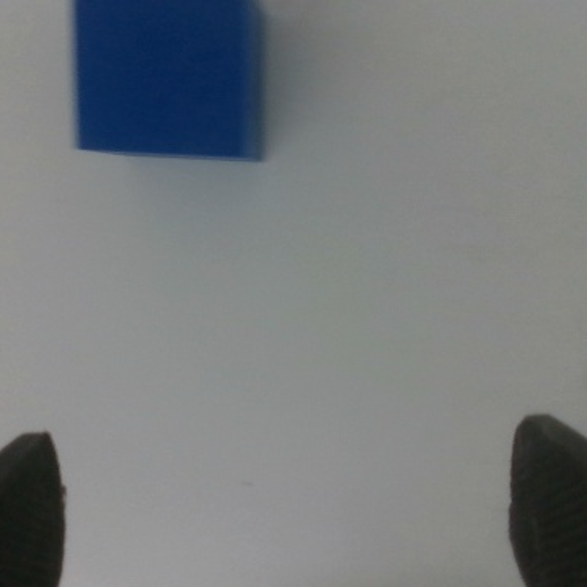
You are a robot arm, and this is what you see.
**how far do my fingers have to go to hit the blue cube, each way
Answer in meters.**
In the end effector's own frame, reaching the blue cube takes a move of 0.032m left, 0.061m up and 0.119m forward.

